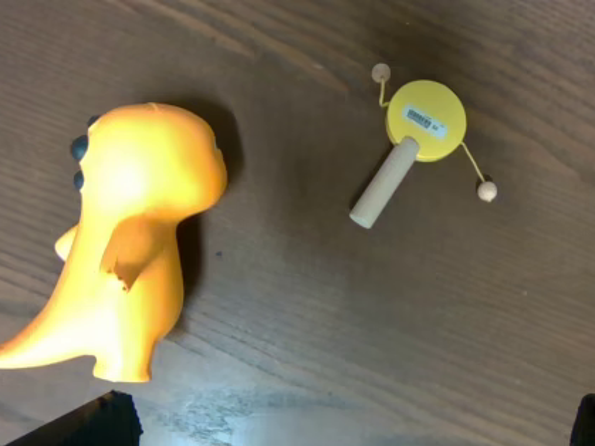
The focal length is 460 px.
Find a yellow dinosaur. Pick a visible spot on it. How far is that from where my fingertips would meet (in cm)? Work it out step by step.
Where the fingertips would meet: pixel (344, 419), depth: about 9.5 cm
Yellow dinosaur: pixel (151, 182), depth: about 21.7 cm
Forward = object depth - fingertip depth = 21.7 - 9.5 = 12.2 cm
Right of the fingertips: about -9.2 cm
Down from the fingertips: about -6.9 cm
Distance = sqrt(forward^2 + right^2 + down^2) = sqrt(12.2^2 + (-9.2)^2 + (-6.9)^2) = 16.8 cm
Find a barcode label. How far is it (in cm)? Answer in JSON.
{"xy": [416, 115], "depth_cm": 28.0}
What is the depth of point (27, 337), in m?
0.210
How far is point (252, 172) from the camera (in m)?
0.279
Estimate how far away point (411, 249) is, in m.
0.287
